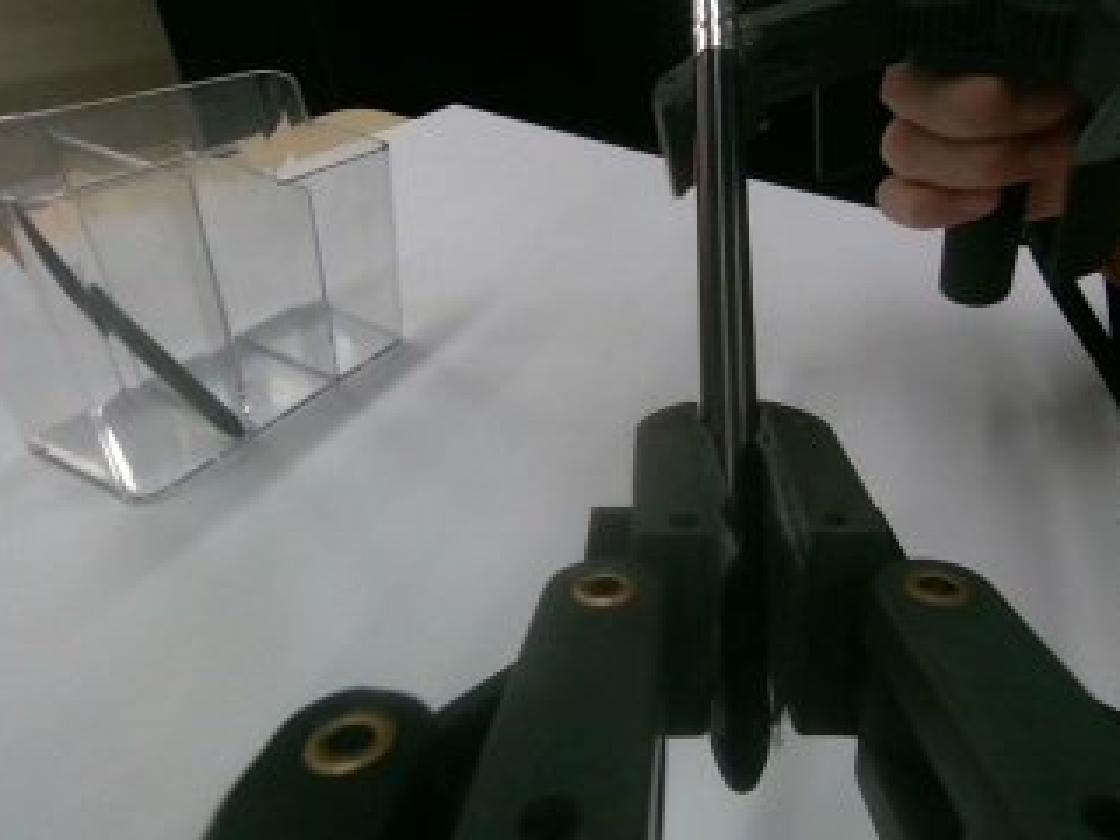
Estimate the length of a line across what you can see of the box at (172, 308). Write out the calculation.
Physical size ≈ 12.4 cm
Endpoints: (134, 97), (201, 469)
Size in the image = √((201 - 134)² + (469 - 97)²) = 378 px
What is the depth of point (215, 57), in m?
1.163
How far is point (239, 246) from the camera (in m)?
0.236
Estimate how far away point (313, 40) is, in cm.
123.0
